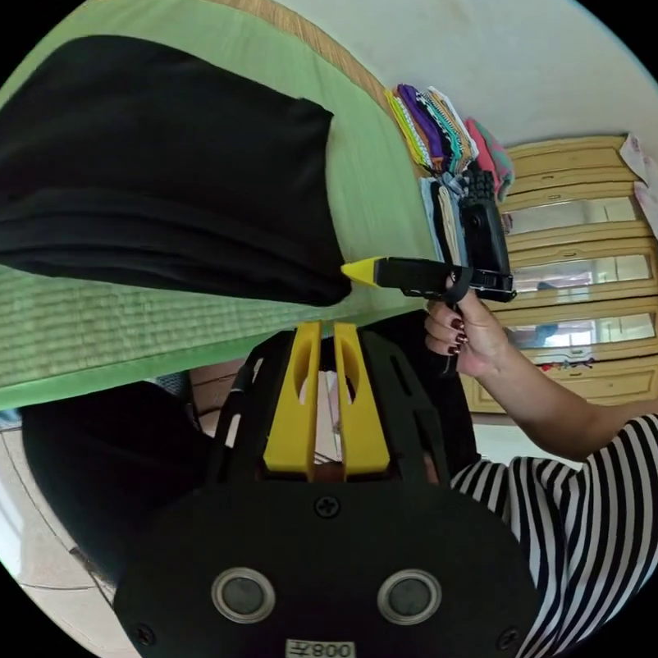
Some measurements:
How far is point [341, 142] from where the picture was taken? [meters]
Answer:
0.380 m
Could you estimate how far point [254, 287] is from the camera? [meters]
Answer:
0.216 m
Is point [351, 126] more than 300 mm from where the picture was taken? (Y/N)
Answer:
Y
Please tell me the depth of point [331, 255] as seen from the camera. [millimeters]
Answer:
301 mm
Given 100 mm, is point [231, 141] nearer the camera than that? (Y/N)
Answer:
N
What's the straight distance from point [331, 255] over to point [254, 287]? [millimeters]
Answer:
127 mm
